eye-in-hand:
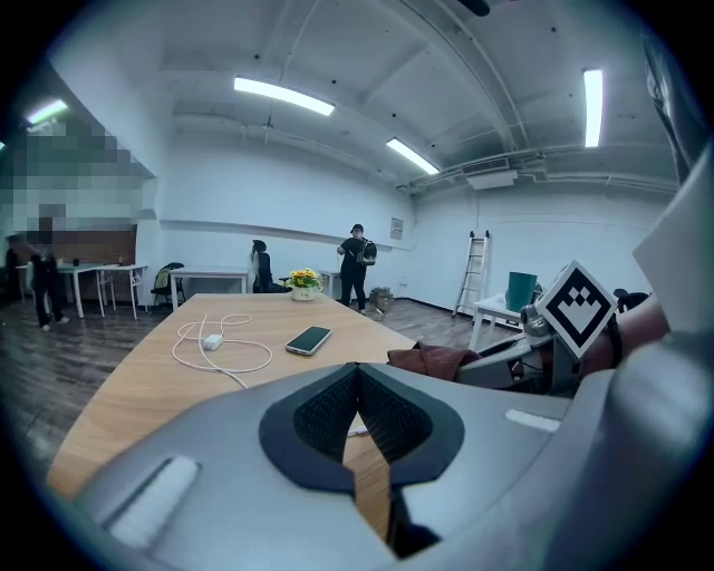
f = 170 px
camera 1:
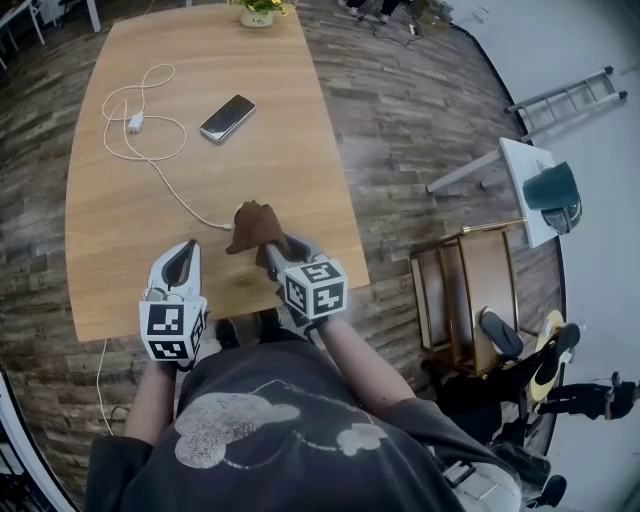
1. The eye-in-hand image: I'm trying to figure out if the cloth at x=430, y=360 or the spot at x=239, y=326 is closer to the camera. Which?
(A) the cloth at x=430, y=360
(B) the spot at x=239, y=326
(A)
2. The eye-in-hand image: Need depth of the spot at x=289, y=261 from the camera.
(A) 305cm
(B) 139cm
(A)
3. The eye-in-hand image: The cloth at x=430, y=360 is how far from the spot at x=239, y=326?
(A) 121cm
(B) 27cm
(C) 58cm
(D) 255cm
(C)
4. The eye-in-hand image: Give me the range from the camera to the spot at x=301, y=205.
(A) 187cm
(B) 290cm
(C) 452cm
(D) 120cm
(B)
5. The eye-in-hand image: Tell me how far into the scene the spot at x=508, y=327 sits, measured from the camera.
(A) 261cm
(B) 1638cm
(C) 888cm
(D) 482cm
(A)
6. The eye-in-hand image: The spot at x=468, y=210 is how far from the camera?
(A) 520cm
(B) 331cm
(B)
